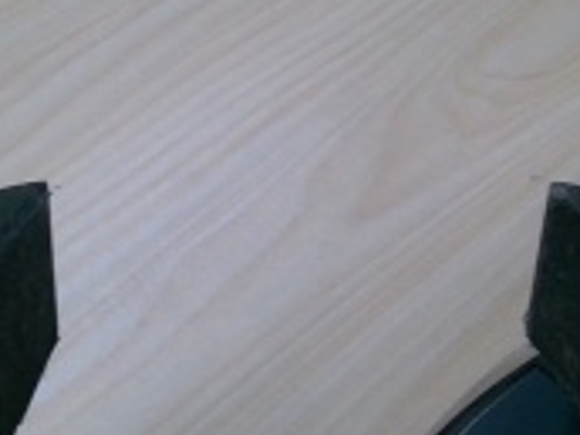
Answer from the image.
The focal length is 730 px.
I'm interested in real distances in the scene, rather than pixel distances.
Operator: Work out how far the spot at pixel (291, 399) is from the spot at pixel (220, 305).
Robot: About 1.5 inches.
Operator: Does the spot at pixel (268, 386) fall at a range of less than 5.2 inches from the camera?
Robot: No.
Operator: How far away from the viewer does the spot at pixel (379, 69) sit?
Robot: About 11.7 inches.
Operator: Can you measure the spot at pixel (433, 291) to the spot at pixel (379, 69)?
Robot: About 3.8 inches.
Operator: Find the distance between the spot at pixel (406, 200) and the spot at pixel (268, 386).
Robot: About 3.4 inches.
